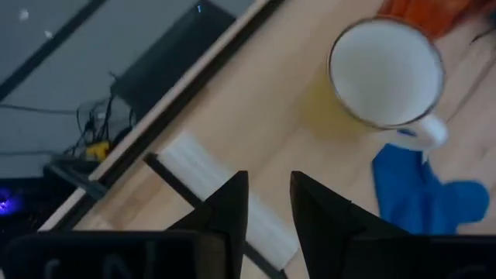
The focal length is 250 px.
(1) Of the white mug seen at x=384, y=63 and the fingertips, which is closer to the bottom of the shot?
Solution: The fingertips
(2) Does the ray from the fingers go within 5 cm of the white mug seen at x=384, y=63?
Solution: No
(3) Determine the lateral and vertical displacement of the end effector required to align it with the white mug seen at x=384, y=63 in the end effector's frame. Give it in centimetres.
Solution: Right 9.8 cm, then up 4.7 cm
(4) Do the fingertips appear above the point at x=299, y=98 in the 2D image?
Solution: No
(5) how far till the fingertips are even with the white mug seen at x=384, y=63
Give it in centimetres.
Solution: 11.3 cm
